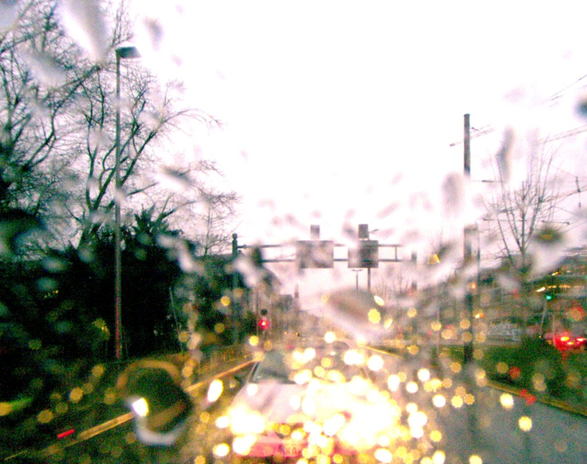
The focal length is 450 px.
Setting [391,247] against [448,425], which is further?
[391,247]

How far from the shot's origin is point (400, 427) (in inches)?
278

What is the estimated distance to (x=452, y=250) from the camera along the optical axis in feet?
74.0

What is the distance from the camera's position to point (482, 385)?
444 inches

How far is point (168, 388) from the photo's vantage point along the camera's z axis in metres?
12.6

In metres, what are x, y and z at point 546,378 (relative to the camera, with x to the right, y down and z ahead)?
(7.50, 4.24, 12.30)

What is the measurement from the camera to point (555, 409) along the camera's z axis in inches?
301

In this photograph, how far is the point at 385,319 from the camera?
41684 millimetres

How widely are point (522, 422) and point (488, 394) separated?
3.33 meters

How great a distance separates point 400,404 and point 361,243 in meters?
19.5

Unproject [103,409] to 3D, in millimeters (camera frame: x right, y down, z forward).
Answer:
(-3996, 3699, 9074)

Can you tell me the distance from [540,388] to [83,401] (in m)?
10.3

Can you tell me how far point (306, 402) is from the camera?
476cm

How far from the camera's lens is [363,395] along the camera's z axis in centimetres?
502

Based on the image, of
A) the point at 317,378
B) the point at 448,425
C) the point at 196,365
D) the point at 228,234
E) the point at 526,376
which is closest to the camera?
the point at 317,378

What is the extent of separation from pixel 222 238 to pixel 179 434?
23556 mm

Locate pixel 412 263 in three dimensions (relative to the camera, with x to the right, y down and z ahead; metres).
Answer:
(7.31, 1.93, 27.48)

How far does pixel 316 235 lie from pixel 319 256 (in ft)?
4.30

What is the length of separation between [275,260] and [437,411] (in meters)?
20.3

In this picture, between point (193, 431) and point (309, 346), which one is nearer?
point (193, 431)

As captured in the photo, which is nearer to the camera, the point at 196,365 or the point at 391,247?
the point at 196,365

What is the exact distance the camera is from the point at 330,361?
5703 millimetres

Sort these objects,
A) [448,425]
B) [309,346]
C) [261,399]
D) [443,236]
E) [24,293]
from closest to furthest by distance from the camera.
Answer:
[261,399] → [448,425] → [24,293] → [309,346] → [443,236]
